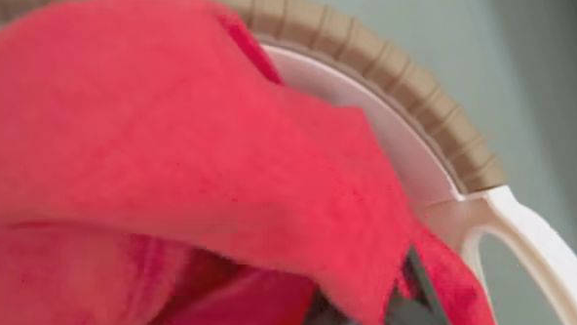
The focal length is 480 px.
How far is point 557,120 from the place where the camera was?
324 mm

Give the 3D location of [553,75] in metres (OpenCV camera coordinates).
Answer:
(0.195, -0.066, 0.332)

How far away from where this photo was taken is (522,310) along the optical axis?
28.7cm

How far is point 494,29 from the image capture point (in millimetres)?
335

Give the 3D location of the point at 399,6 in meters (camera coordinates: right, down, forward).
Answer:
(0.074, -0.104, 0.319)

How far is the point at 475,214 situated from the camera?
125 millimetres

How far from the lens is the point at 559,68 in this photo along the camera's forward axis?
334mm

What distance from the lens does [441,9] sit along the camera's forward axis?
1.078 feet

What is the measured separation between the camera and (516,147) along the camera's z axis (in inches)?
12.34

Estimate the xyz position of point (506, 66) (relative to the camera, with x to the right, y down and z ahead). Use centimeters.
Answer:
(15.7, -7.0, 33.0)

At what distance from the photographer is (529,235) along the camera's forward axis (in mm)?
112

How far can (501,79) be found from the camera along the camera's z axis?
1.070ft
